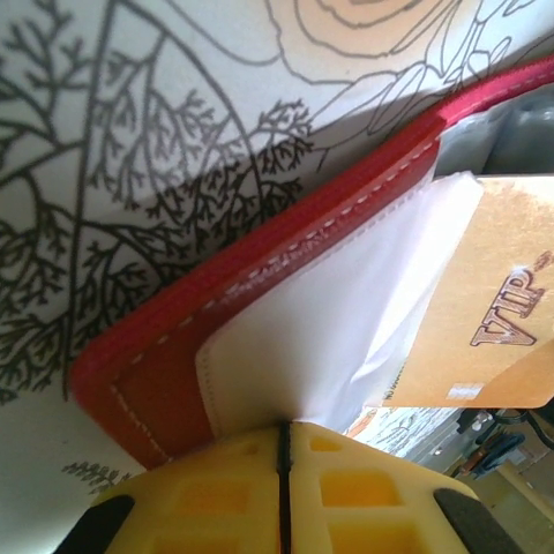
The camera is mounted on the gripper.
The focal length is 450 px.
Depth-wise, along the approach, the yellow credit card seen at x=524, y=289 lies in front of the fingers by 12 mm.
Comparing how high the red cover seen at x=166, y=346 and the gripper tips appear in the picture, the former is higher.
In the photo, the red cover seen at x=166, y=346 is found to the left of the gripper.
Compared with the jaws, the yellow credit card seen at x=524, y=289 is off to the right.
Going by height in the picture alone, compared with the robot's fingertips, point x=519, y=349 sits higher.
